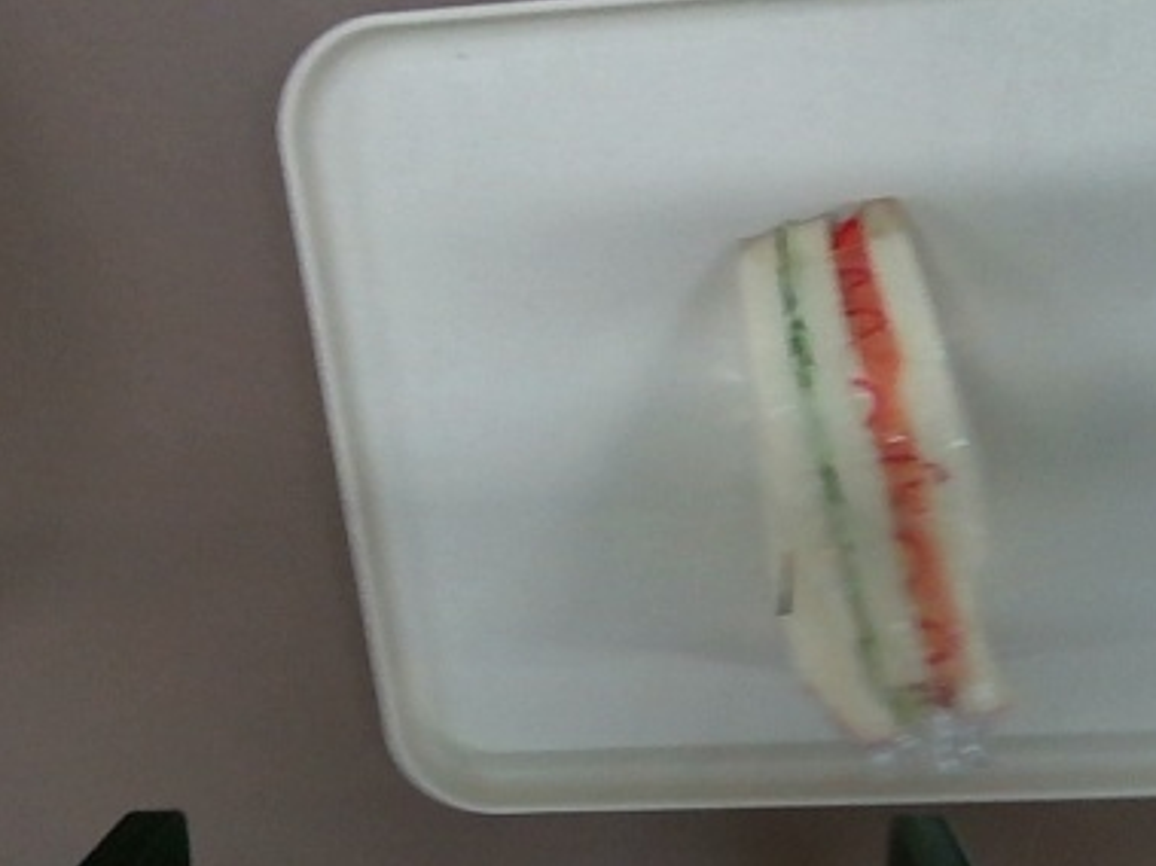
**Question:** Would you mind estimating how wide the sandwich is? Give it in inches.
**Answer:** Around 2.3in

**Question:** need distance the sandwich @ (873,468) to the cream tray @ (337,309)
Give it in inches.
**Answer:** Around 6.7in

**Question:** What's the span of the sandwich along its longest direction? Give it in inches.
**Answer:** Around 6.2in

